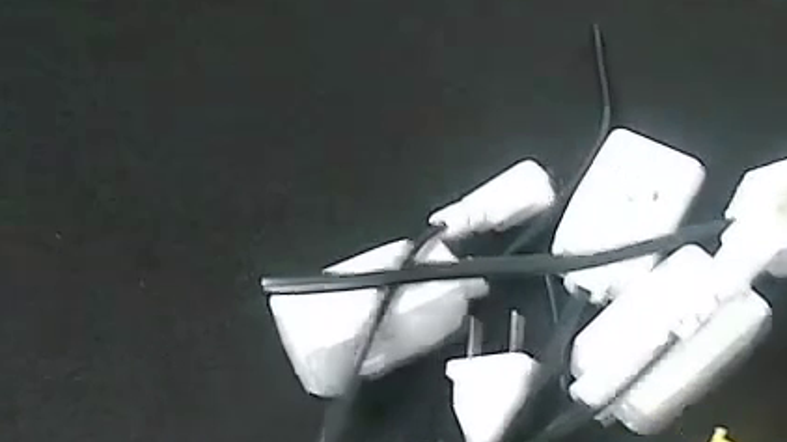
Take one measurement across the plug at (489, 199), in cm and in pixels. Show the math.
Real size ≈ 1.4 cm
Edge pixels: (482, 184), (504, 228)
Apparent size = √((504 − 482)² + (228 − 184)²) = 49 px
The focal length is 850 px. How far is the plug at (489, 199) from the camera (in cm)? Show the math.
Depth = focal length × real size ÷ apparent size = 850 × 1.4 ÷ 49 = 24.3 cm
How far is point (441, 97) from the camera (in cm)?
29.2
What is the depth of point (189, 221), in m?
0.265
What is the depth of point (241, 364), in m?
0.240
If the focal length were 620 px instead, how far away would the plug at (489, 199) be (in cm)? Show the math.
Depth = focal length × real size ÷ apparent size = 620 × 1.4 ÷ 49 = 17.7 cm
